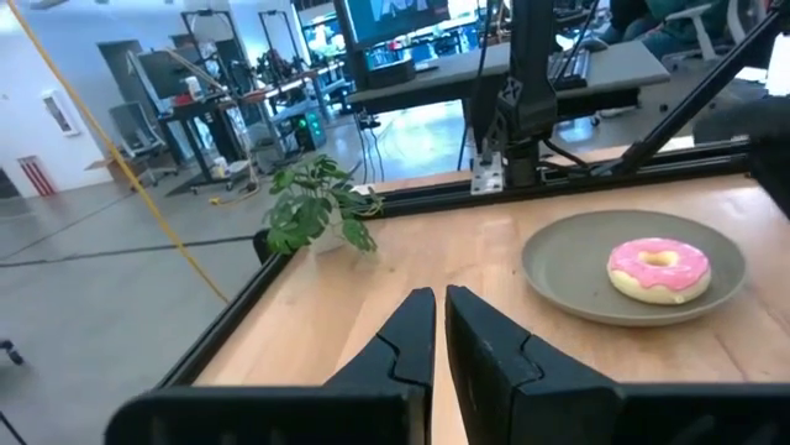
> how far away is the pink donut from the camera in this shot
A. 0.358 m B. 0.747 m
A
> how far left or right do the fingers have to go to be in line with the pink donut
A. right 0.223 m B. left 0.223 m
A
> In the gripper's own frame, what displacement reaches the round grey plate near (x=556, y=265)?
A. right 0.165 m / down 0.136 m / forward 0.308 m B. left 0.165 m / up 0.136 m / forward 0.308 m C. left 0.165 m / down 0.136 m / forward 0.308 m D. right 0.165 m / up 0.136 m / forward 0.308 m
A
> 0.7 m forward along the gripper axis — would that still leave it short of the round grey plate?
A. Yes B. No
B
